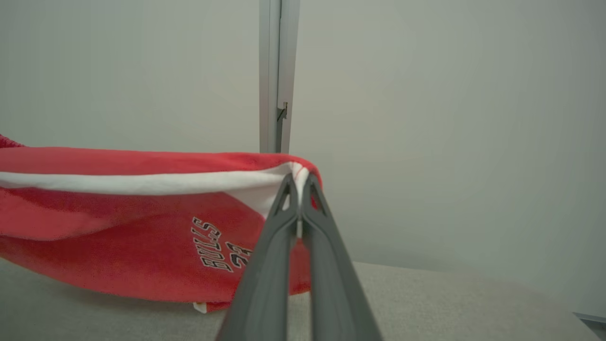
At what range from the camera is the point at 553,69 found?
379mm

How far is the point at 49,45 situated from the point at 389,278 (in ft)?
2.588

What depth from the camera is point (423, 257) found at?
58.0cm

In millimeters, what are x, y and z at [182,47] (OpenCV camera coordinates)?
(-228, -230, 436)

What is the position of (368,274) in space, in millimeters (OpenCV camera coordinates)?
(92, 150, 324)

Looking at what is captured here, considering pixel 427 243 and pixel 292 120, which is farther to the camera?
pixel 427 243

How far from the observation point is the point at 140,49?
44.4cm

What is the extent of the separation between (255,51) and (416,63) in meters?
0.290

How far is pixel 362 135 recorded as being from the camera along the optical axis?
1.535 ft

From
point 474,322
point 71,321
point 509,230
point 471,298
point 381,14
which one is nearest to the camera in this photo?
point 71,321

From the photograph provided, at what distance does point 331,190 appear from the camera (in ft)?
1.743

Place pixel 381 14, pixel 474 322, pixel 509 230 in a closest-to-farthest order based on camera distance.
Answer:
pixel 474 322 → pixel 381 14 → pixel 509 230

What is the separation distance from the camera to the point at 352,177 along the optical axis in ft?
1.675

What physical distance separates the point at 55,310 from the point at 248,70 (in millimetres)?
426

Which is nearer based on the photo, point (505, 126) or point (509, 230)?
point (505, 126)

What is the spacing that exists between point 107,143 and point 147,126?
125 mm

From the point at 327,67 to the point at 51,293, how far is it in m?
0.491

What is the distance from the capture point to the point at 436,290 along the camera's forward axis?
307 millimetres

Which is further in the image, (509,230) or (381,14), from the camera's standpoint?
(509,230)

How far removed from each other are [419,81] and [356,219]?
12.85 inches

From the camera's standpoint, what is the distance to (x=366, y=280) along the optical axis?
12.37 inches

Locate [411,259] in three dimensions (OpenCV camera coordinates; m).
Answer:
(0.278, 0.234, 0.588)

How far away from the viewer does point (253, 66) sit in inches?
17.21
